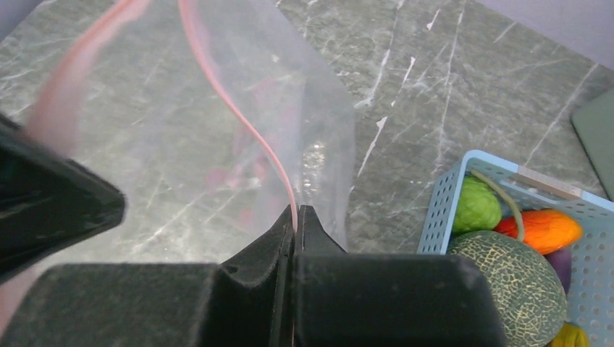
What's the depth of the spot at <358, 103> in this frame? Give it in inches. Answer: Approximately 17.6 inches.
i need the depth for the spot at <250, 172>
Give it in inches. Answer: Approximately 16.0 inches.
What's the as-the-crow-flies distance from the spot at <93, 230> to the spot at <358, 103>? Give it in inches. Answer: Approximately 15.0 inches.
